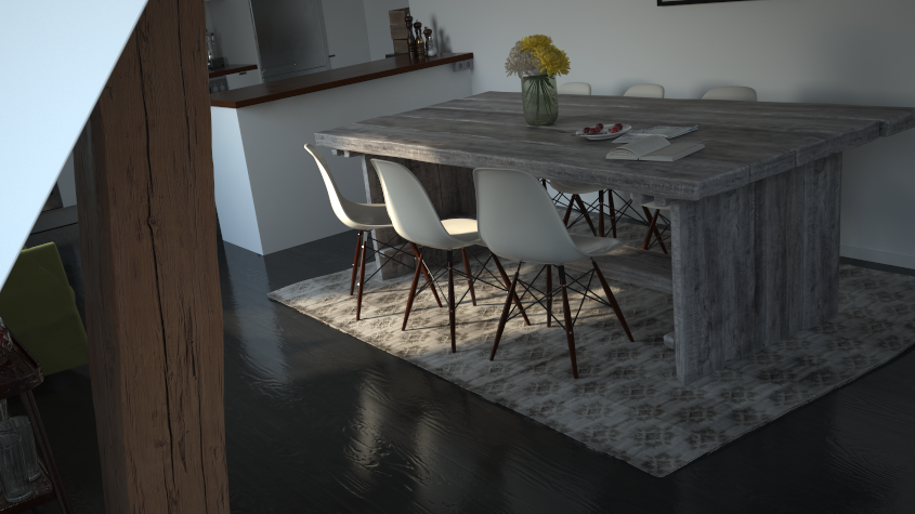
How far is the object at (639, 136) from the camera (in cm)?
348.7
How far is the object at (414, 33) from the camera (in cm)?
631.5
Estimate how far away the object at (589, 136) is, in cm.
359.3
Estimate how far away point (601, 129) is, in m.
3.620
